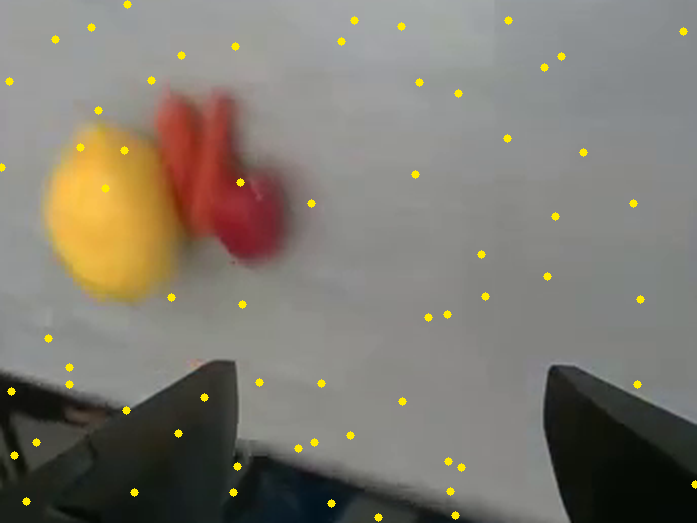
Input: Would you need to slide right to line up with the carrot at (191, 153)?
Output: No
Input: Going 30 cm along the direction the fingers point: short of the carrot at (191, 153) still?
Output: No
